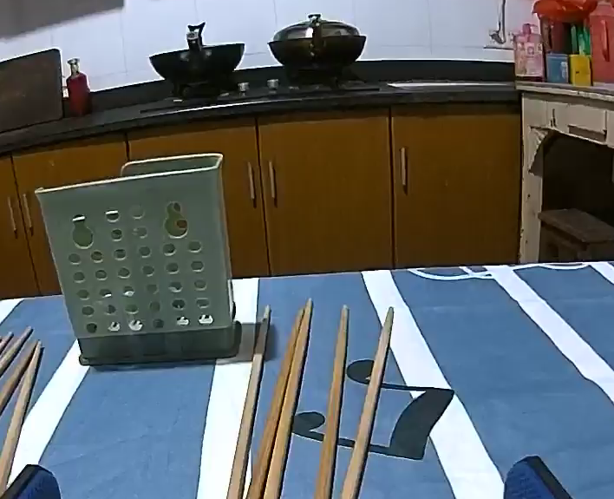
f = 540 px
Input: Could you estimate how far the spot at (374, 222) is from the camera in meters? Digits only.
Output: 1.59
Input: depth from camera for the spot at (7, 252)
(in meters) Digits only.
Output: 1.54
Input: Find the depth of the spot at (271, 252). (in meters) Digits only.
Output: 1.61
Input: Say the depth of the spot at (16, 45). (in meters) Digits only.
Output: 1.86
Input: Judging by depth only, is the spot at (218, 287) nearer to the viewer than the spot at (512, 292)? (yes/no)
Output: Yes.
Input: What is the direct line distance between the spot at (271, 252) and the spot at (218, 287) in meters? Digits only.
Output: 1.23
Input: Please determine how far apart the spot at (512, 292) and the spot at (500, 104) are. (in meters) Digits only.
Output: 1.18
Input: What's the as-the-crow-flies distance from the spot at (16, 45) to the spot at (374, 222) in meters? Digits only.
Output: 1.61
